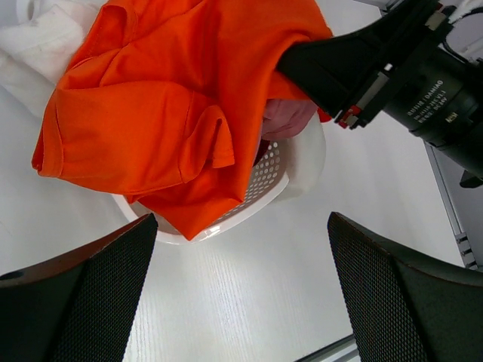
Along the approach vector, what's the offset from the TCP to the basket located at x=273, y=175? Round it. About 0.17 m.
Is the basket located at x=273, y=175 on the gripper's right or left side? From what I can see, right.
